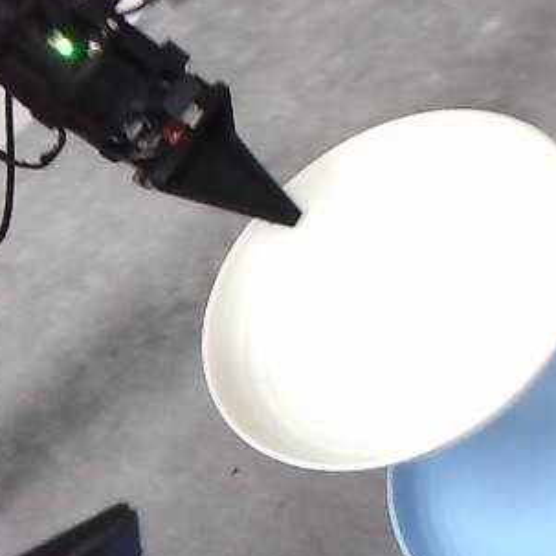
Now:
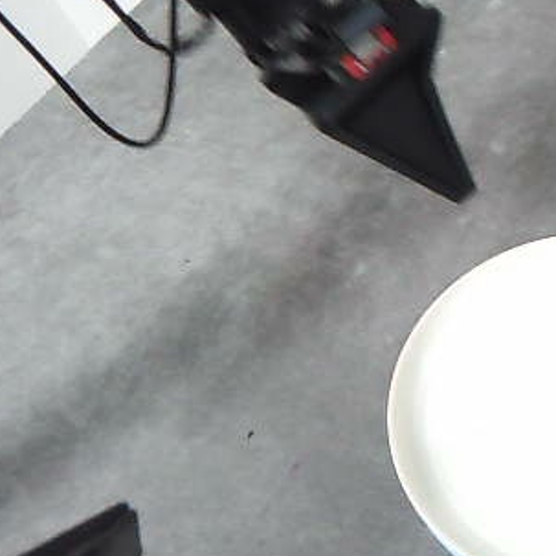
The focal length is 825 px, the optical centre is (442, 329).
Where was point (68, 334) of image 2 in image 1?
[55, 363]
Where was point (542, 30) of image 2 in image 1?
[537, 54]
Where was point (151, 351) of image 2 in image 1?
[137, 382]
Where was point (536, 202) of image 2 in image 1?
hidden
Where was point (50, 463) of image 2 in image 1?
[33, 497]
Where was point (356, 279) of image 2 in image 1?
hidden
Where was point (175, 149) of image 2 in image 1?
hidden
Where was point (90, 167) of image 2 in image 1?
[81, 191]
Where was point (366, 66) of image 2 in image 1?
moved
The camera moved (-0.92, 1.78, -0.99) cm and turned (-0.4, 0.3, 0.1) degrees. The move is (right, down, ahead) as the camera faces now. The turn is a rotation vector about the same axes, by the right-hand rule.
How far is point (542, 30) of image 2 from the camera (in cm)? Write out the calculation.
Match in image 1: (537, 54)
Lens distortion: small
Without the rotation = (537, 54) rotated by (0.4, -0.3, -0.1) degrees = (532, 48)
Disparity in y = 48 - 30 = 18 px
Pixels from centre = 48 - 329 = -281 px
Depth = (focal length * move down - pixels from centre * move ahead) / disparity = (825 * 1.78 - (-281) * (-0.99)) / 18 = (1468.5 - 278.19) / 18 = 1190.31 / 18 = 66.1 cm
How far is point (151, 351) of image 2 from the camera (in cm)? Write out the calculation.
Match in image 1: (137, 382)
Lens distortion: small
Without the rotation = (137, 382) rotated by (0.4, -0.3, -0.1) degrees = (132, 377)
Disparity in y = 377 - 351 = 26 px
Pixels from centre = 377 - 329 = 48 px
Depth = (focal length * move down - pixels from centre * move ahead) / disparity = (825 * 1.78 - 48 * (-0.99)) / 26 = (1468.5 - (-47.52)) / 26 = 1516.02 / 26 = 58.3 cm
